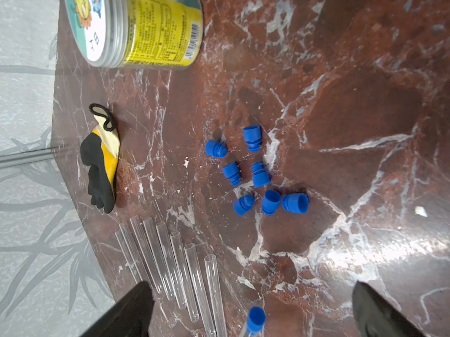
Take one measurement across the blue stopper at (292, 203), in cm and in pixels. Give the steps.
Real span ≈ 2.2 cm
Edge pixels: (282, 203), (308, 203)
Span in pixels = 308 - 282 = 26 px
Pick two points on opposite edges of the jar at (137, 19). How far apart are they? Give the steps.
Real span ≈ 11.4 cm
Edge pixels: (68, 19), (202, 19)
Span in pixels = 202 - 68 = 134 px
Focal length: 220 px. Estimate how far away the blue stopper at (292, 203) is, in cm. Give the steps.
Depth = focal length × real span / span in pixels = 220 × 2.2 / 26 = 18.6 cm
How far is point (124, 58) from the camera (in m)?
0.183
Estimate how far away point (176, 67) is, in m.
0.240
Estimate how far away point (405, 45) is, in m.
0.126
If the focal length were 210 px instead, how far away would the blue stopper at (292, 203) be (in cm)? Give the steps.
Depth = focal length × real span / span in pixels = 210 × 2.2 / 26 = 17.8 cm
